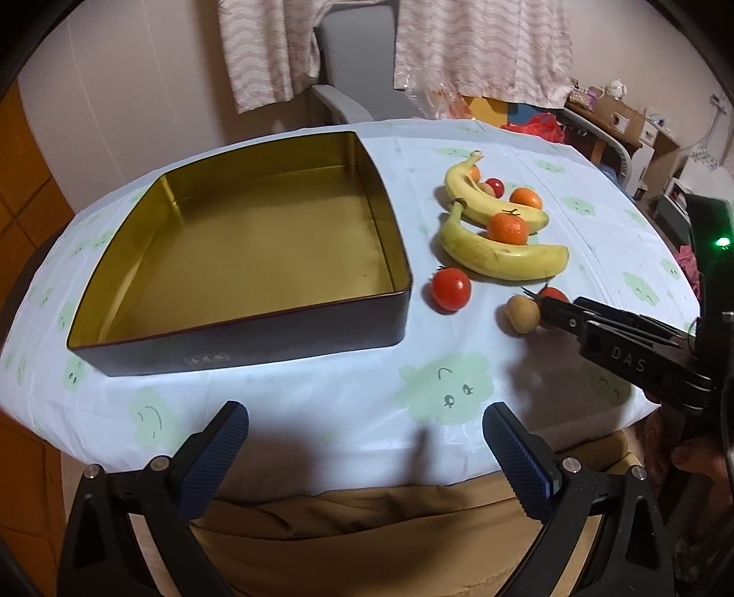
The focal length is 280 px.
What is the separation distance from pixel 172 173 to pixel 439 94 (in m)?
0.717

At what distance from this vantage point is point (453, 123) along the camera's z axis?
1.428 ft

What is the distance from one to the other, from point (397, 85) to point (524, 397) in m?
1.087

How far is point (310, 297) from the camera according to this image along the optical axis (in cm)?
21.1

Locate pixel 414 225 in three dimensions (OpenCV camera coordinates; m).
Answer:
(0.048, -0.091, 0.258)

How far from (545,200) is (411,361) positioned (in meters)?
0.304

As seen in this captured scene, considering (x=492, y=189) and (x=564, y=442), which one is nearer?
(x=564, y=442)

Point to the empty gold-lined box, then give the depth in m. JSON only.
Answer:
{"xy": [247, 239], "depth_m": 0.254}

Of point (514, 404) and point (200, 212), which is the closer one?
point (514, 404)

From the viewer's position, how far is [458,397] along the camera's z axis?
16.5 cm

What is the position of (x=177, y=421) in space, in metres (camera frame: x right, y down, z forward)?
(-0.130, 0.070, 0.156)

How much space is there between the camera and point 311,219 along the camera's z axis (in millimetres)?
267

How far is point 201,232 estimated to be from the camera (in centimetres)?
26.7

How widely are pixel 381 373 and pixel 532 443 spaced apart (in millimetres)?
112

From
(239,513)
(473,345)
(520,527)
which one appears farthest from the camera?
(473,345)

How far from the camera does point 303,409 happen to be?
16.4cm

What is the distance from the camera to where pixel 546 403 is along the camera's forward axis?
0.157 meters

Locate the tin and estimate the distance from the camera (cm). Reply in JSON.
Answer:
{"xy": [239, 335], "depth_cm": 14.8}

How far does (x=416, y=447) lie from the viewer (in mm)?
150
